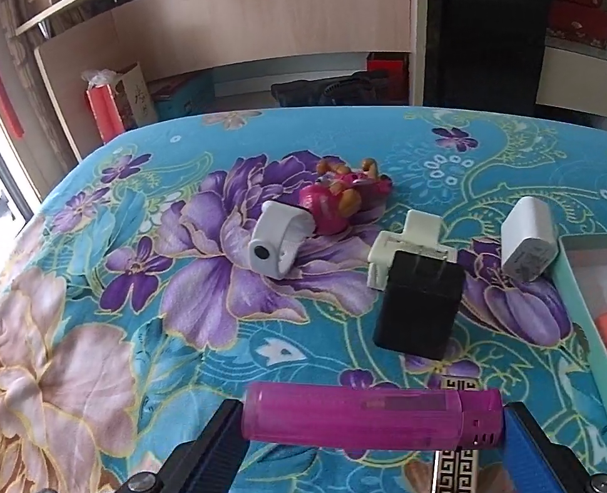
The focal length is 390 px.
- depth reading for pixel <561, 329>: 19.6cm
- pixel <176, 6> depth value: 126.6cm
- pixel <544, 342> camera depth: 19.3cm
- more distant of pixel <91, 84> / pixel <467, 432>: pixel <91, 84>
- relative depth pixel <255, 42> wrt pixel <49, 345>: 111.2cm
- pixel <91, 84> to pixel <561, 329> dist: 149.1cm
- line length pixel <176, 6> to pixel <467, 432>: 166.0cm
